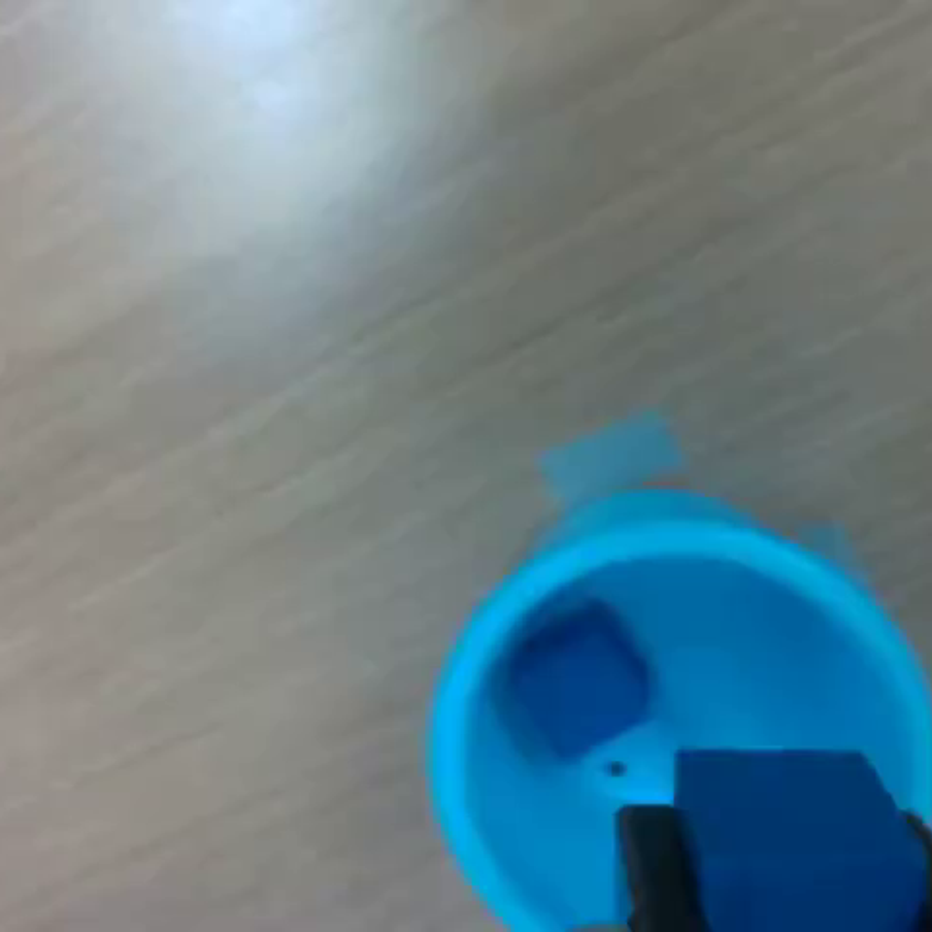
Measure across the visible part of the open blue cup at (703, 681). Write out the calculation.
Physical span ≈ 9.7 cm
Opposite edges: (430, 765), (892, 624)
Span in pixels = sqrt((892 - 430)^2 + (765 - 624)^2) = 483 px
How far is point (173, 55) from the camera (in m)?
0.285
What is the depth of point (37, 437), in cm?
30.5
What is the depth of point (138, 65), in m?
0.286
